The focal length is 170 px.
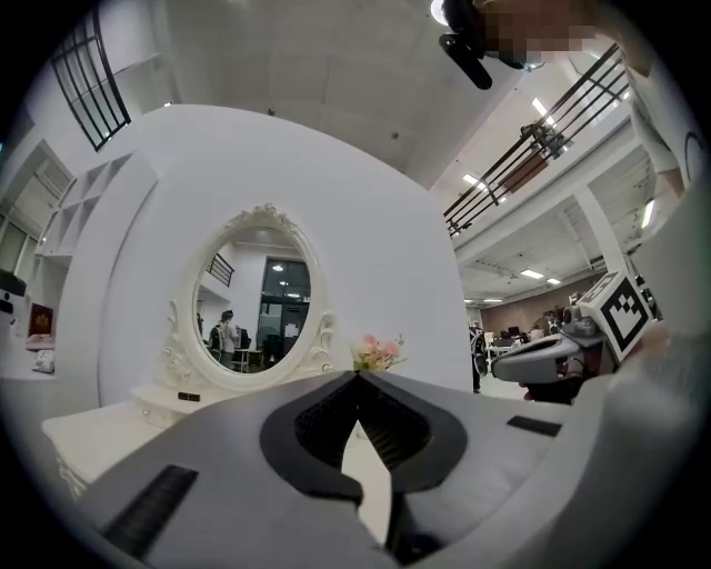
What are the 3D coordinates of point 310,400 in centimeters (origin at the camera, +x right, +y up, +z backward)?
(-2.3, -6.0, -7.5)

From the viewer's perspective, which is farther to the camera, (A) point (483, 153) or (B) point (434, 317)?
(A) point (483, 153)

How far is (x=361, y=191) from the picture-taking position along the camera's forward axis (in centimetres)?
69.5

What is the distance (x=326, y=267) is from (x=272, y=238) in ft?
0.727

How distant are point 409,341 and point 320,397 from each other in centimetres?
52.1

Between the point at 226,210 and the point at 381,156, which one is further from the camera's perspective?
the point at 381,156

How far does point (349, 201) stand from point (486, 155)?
12.720 feet

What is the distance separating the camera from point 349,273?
55.8 cm

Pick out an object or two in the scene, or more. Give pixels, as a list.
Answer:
- mirror (257, 291)

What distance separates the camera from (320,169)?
2.218ft

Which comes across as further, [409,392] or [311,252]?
[311,252]

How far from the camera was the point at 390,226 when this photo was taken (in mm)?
676

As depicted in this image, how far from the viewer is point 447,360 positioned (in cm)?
56.0

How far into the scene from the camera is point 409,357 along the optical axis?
1.710 feet

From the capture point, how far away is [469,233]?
2.007 m

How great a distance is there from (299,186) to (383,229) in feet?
1.300

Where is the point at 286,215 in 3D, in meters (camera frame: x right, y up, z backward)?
(-0.247, 0.248, -0.541)

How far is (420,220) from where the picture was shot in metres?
0.747
